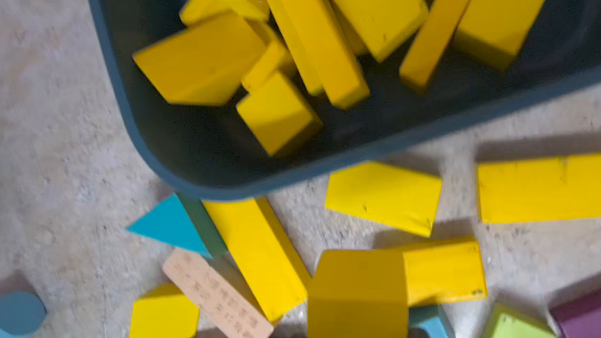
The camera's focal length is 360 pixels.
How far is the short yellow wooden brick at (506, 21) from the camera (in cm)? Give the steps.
True size ≈ 2.9 cm
Edges: (470, 3), (528, 32)
Size in pixels = √((528 − 470)² + (32 − 3)²) = 65 px
Depth = focal length × true size / size in pixels = 360 × 2.9 / 65 = 16.1 cm
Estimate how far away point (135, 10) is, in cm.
17.6
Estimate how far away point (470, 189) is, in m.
0.20
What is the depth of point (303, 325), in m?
0.22
